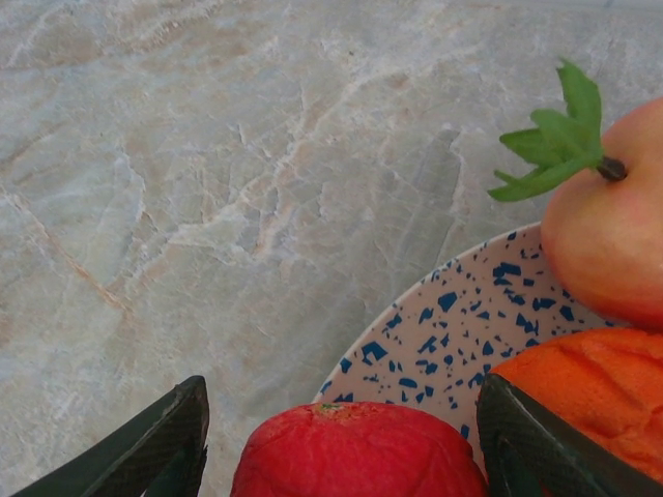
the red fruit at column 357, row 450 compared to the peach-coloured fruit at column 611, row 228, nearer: red fruit
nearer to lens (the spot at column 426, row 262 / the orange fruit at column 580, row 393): orange fruit at column 580, row 393
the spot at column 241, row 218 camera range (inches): 5.9
